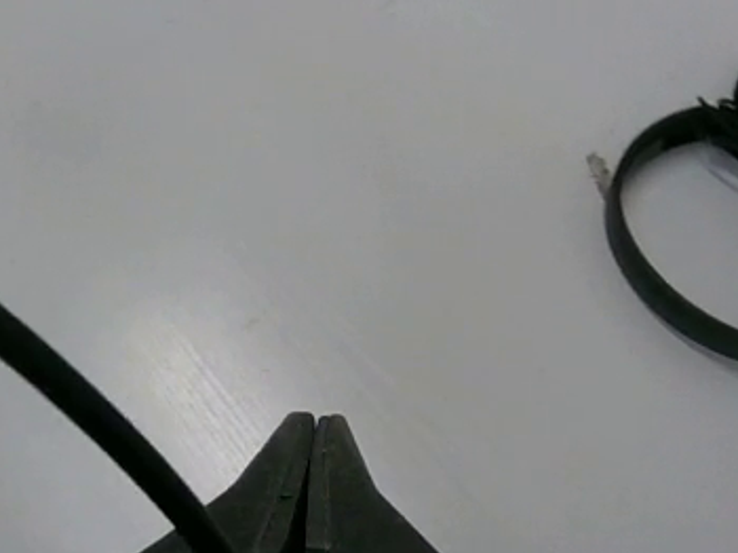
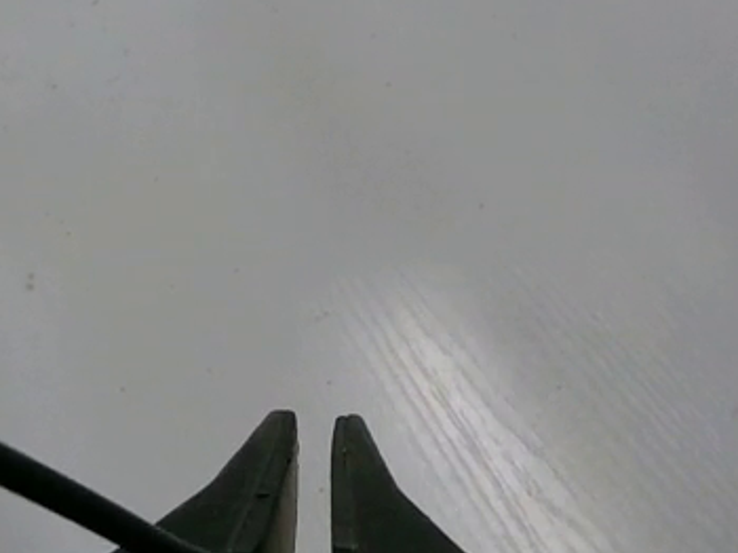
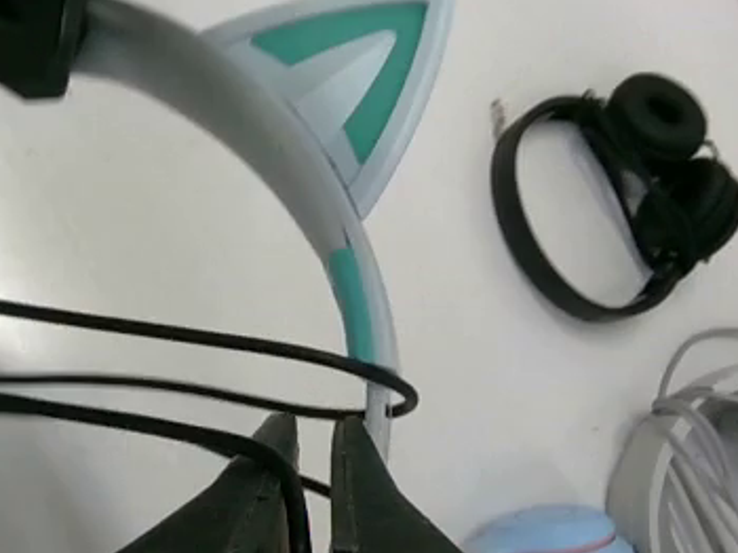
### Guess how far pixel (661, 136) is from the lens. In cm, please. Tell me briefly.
The depth is 54.0 centimetres.

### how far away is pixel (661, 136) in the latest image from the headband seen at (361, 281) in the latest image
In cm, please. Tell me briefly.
43.8 centimetres or so.

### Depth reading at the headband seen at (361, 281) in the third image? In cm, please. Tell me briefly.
About 15.5 centimetres.

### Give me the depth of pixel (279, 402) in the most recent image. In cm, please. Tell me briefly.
Pixel (279, 402) in the most recent image sits about 41.8 centimetres away.

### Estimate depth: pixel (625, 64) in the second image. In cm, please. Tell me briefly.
I'd estimate 32.9 centimetres.

